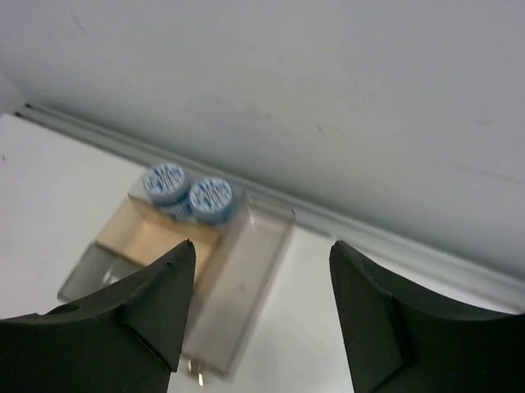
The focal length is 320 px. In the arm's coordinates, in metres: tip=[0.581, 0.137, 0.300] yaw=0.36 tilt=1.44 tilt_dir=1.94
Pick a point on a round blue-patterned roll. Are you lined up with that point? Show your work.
Round blue-patterned roll: pixel (212, 200)
Spot straight below the gripper: (282, 352)
Error right in the image ~ -0.088 m
Error up in the image ~ 0.182 m
Image right, in the arm's axes = (cos(yaw), sin(yaw)) = (cos(0.36), sin(0.36)) = (0.936, 0.352)
Image up, in the arm's axes = (-sin(yaw), cos(yaw)) = (-0.352, 0.936)
Move = error right * image right + error up * image up = -0.088 * (0.936, 0.352) + 0.182 * (-0.352, 0.936) = (-0.146, 0.139) m
New position = tip + move = (0.581, 0.137) + (-0.146, 0.139) = (0.435, 0.276) m
Distance to move = sqrt((-0.146)**2 + 0.139**2) = 0.202 m
Lined up (within 0.02 m)? 0.202 >= 0.02, so no
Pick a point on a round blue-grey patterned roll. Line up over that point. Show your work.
Round blue-grey patterned roll: pixel (166, 183)
Spot straight below the gripper: (282, 352)
Error right in the image ~ -0.156 m
Error up in the image ~ 0.212 m
Image right, in the arm's axes = (cos(yaw), sin(yaw)) = (cos(0.36), sin(0.36)) = (0.936, 0.352)
Image up, in the arm's axes = (-sin(yaw), cos(yaw)) = (-0.352, 0.936)
Move = error right * image right + error up * image up = -0.156 * (0.936, 0.352) + 0.212 * (-0.352, 0.936) = (-0.221, 0.144) m
New position = tip + move = (0.581, 0.137) + (-0.221, 0.144) = (0.360, 0.281) m
Distance to move = sqrt((-0.221)**2 + 0.144**2) = 0.264 m
Lined up before the move (within 0.02 m)? 0.264 >= 0.02, so no
